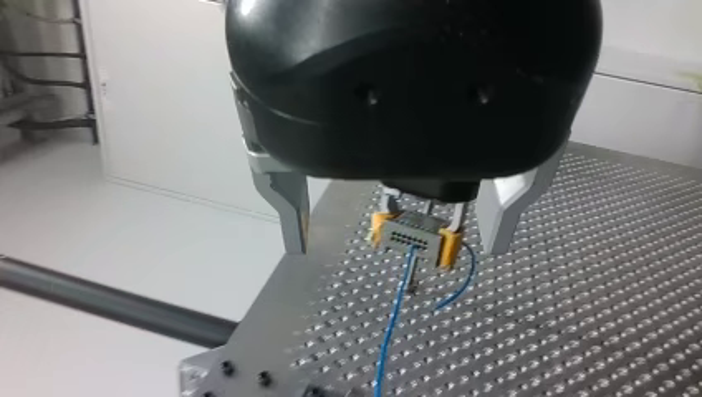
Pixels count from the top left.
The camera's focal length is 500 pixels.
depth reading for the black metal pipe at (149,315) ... 46.9 cm
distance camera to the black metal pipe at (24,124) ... 191.5 cm
